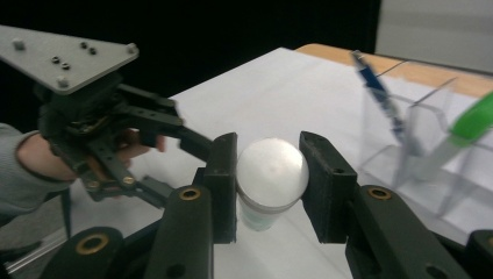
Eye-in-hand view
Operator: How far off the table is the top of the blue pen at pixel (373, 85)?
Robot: 11.8cm
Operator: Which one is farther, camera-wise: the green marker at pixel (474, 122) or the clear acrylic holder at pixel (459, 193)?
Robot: the clear acrylic holder
